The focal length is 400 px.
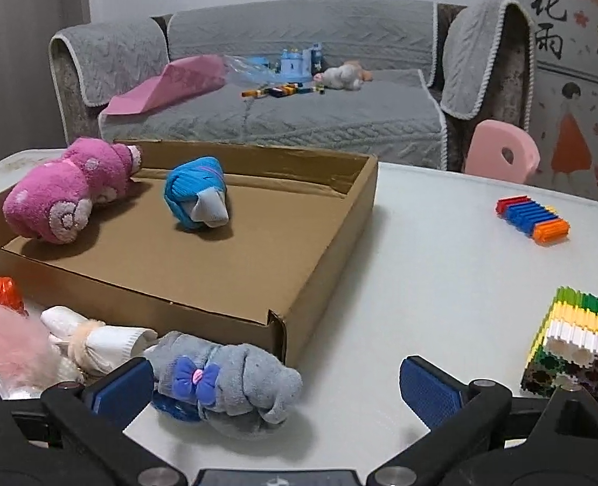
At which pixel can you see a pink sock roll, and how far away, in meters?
[69, 195], 0.285 meters

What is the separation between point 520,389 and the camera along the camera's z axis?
0.585 ft

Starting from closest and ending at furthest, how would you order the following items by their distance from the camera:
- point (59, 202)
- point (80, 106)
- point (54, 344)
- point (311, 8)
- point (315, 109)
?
point (54, 344)
point (59, 202)
point (315, 109)
point (80, 106)
point (311, 8)

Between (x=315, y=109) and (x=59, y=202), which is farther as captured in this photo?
(x=315, y=109)

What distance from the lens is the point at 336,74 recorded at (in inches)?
48.33

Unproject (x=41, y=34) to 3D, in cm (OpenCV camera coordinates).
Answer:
(-126.9, -108.1, 151.3)

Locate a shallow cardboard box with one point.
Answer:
[322,278]

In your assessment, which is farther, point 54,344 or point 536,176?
point 536,176

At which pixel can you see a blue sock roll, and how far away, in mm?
[196, 198], 290 mm

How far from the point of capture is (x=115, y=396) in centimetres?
9.5

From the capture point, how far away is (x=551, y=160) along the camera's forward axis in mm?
1102

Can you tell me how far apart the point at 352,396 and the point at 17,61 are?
206.7 centimetres

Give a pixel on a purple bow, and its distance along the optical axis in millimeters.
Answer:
(184, 379), 147 millimeters

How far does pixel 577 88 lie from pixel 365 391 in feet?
4.17

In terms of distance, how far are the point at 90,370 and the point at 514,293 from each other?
10.56 inches

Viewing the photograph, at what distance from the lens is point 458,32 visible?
36.32 inches

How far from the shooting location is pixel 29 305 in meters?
0.23

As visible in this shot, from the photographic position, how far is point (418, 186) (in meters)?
0.40

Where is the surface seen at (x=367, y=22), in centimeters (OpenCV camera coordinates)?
(27.4, -85.8, 137.9)

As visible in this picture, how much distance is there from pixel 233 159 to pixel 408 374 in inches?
12.43

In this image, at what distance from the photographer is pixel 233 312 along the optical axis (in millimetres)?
232

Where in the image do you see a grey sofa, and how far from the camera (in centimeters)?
(279,106), 115.2 centimeters
